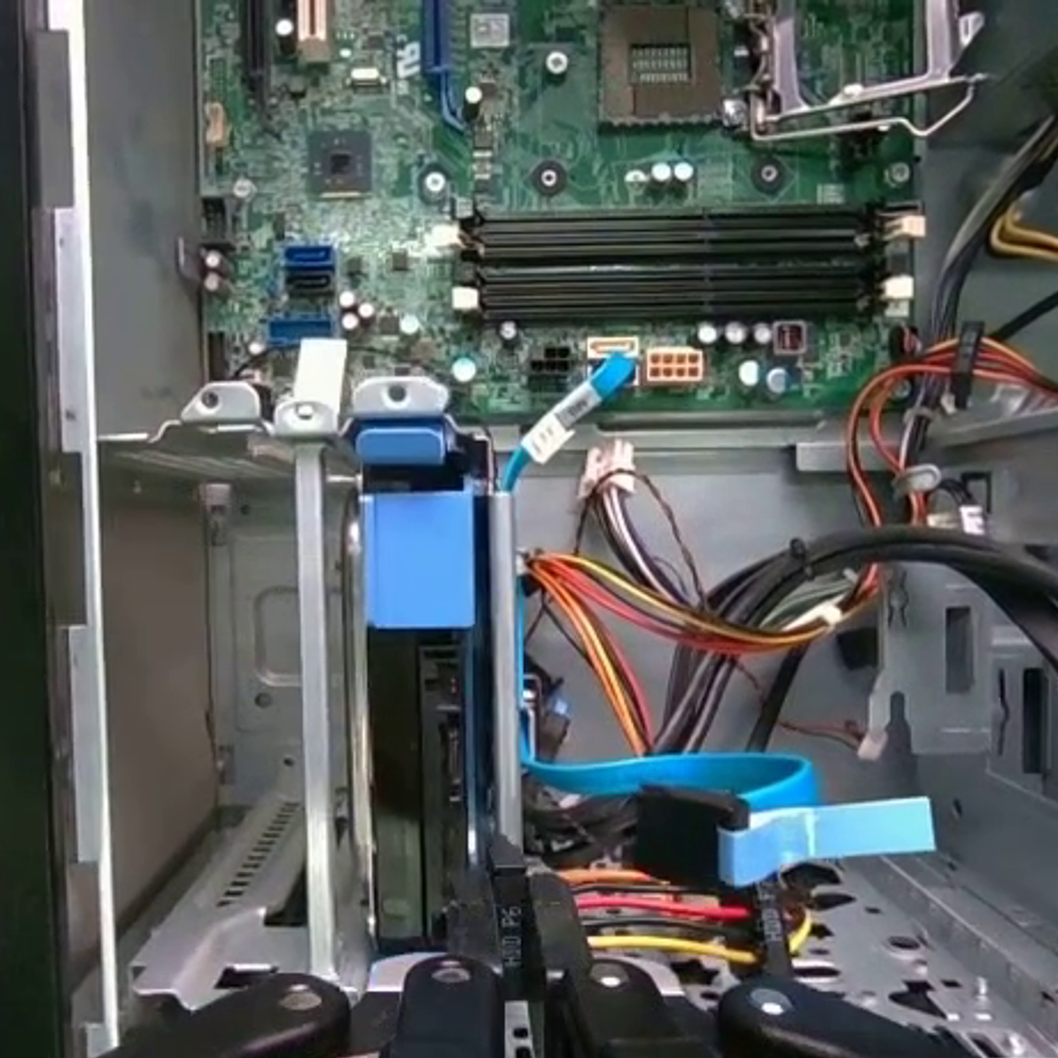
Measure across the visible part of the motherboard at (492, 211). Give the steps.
True span ≈ 22.9 cm
Opposite edges: (203, 211), (891, 211)
Apparent span = 891 - 203 = 688 px
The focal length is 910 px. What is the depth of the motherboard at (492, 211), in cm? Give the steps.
Distance = focal length * true span / apparent span = 910 * 22.9 / 688 = 30.3 cm
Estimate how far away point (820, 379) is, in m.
0.31
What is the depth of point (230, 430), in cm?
18.9
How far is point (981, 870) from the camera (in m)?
0.28
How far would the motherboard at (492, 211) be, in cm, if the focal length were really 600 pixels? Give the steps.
Distance = focal length * true span / apparent span = 600 * 22.9 / 688 = 20.0 cm
